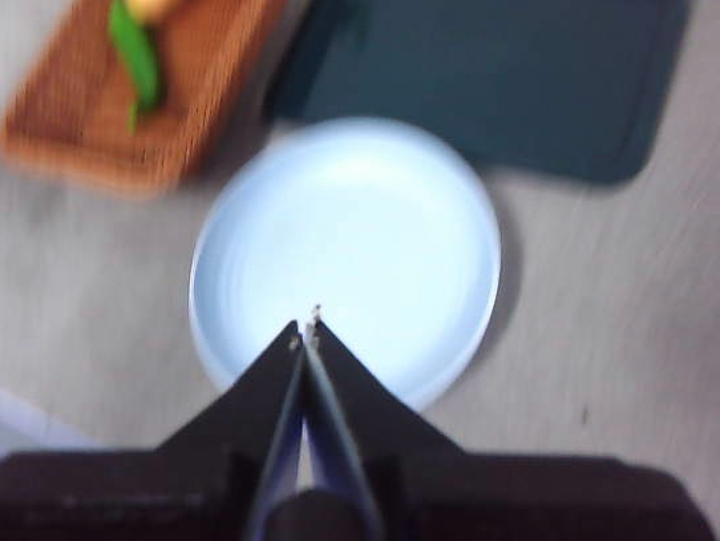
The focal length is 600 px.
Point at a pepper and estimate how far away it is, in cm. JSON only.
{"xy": [137, 52], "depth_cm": 48.8}
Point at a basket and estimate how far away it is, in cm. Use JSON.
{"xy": [63, 128], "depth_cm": 48.9}
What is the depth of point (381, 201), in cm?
39.9
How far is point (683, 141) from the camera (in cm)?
34.5
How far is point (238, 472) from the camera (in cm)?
6.1
